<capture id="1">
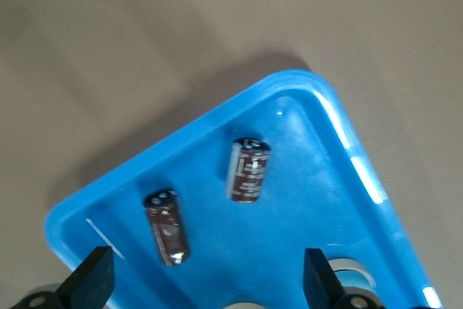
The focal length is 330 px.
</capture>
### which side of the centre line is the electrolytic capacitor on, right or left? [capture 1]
left

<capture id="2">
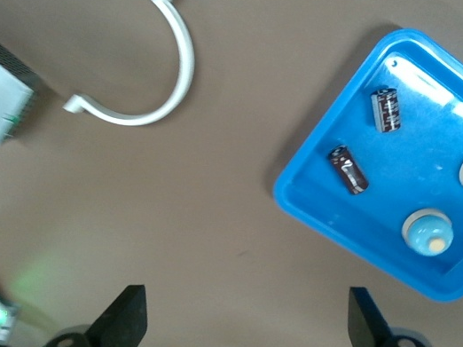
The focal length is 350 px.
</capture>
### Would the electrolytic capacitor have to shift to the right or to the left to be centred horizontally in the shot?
left

